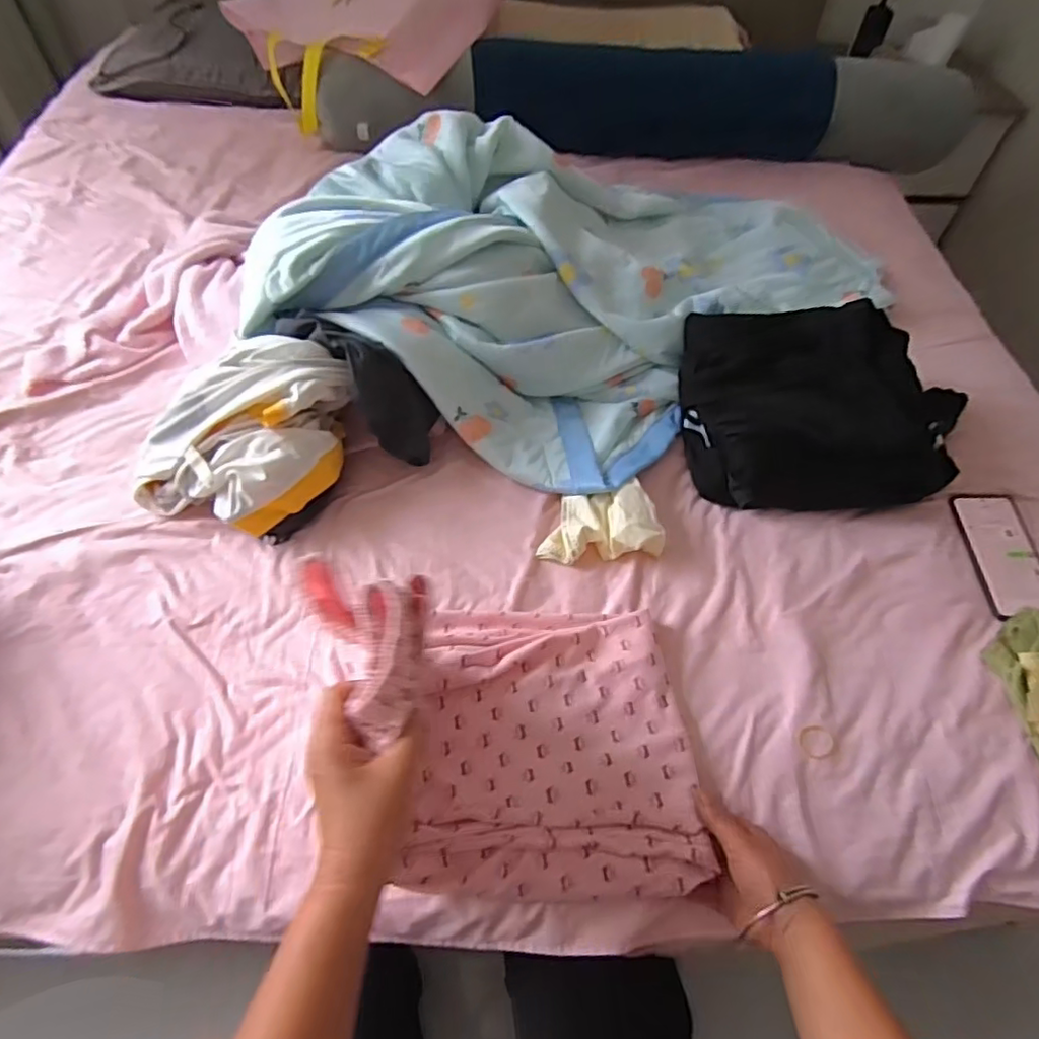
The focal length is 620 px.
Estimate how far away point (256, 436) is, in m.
0.633
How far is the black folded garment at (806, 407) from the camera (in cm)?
76.0
